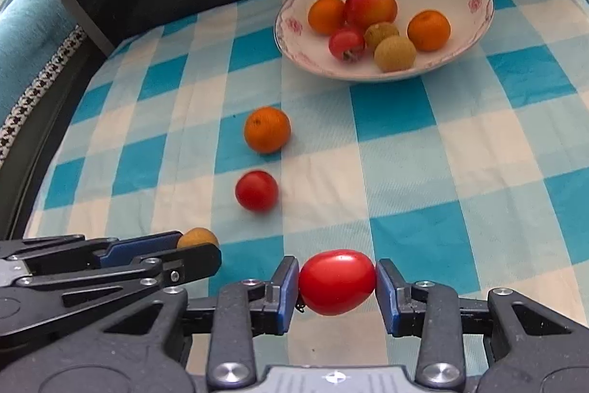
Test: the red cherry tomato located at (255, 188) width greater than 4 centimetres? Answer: No.
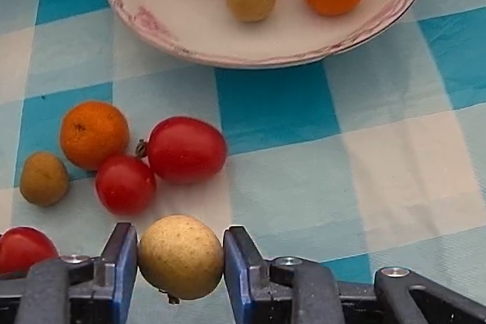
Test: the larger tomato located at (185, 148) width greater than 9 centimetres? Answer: No.
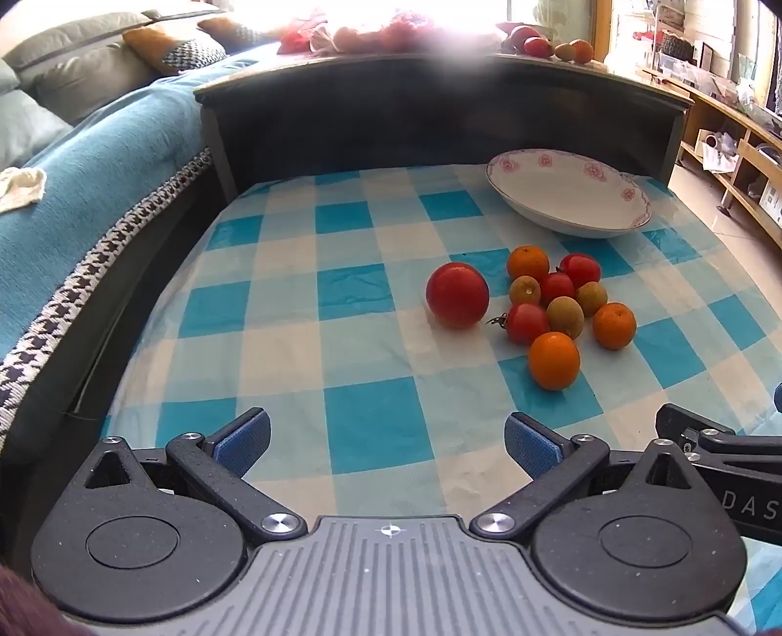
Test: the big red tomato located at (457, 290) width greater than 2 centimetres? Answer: Yes.
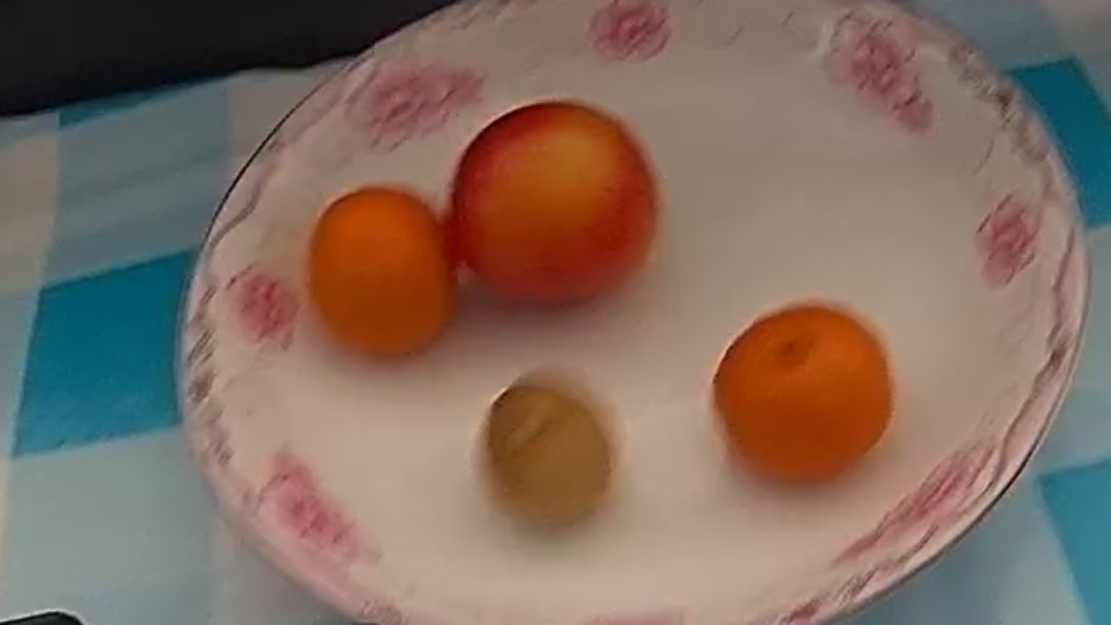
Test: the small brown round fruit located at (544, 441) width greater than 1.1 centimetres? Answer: Yes.
